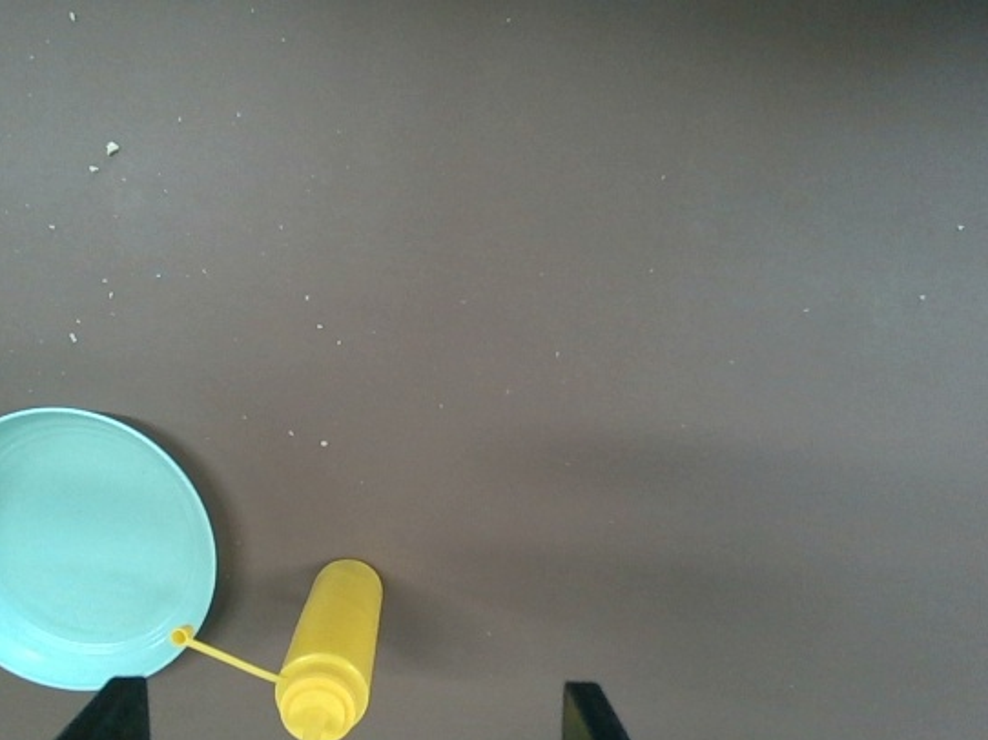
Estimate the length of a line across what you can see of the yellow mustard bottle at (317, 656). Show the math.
Physical size ~ 4.6 cm
Edges: (287, 652), (372, 664)
Apparent size = sqrt((372 - 287)**2 + (664 - 652)**2) = 86 px
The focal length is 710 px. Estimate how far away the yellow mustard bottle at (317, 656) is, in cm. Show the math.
Depth = focal length * physical size / apparent size = 710 * 4.6 / 86 = 38.0 cm
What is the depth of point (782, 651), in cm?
49.1
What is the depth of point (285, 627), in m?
0.50
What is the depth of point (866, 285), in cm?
44.2
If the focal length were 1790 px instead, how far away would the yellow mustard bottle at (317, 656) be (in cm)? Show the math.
Depth = focal length * physical size / apparent size = 1790 * 4.6 / 86 = 95.7 cm
